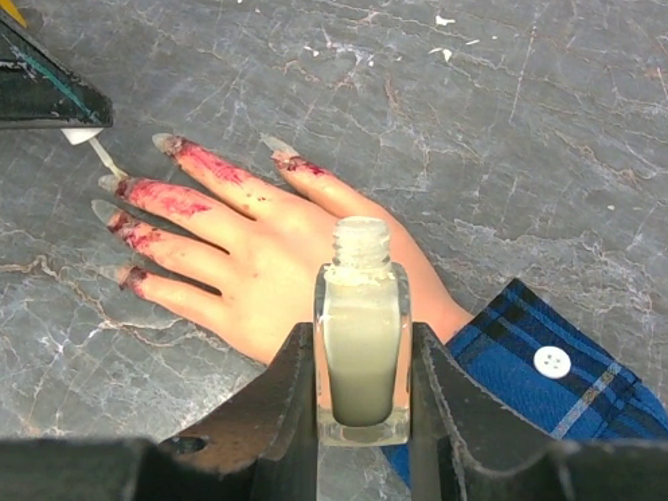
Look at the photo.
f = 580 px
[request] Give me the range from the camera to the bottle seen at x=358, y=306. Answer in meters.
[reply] 0.123 m
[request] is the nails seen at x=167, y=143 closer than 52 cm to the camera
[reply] Yes
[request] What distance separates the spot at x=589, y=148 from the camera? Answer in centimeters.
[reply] 28.9 cm
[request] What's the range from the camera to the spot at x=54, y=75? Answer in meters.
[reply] 0.238 m
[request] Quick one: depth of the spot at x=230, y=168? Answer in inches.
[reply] 10.4 in
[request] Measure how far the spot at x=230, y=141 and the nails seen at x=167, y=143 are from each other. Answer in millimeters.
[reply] 32 mm
